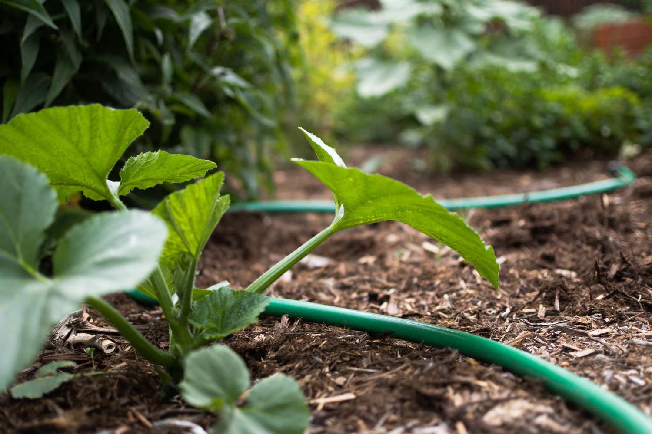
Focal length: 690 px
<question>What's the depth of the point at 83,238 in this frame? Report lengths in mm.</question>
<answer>459</answer>
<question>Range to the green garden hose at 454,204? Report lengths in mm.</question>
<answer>1131</answer>
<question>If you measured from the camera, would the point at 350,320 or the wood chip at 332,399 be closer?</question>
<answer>wood chip at 332,399</answer>
